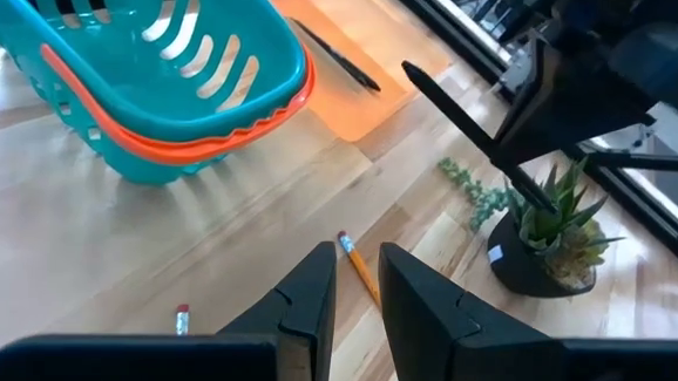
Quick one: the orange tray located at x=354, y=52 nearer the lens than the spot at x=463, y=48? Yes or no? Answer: Yes
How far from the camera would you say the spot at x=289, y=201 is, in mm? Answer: 336 mm
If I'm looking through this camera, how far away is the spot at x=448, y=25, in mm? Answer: 705 mm
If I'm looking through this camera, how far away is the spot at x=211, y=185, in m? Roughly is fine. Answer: 0.31 m
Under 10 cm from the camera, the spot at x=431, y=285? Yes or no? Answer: Yes
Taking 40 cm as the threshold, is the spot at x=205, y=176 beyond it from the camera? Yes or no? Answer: No
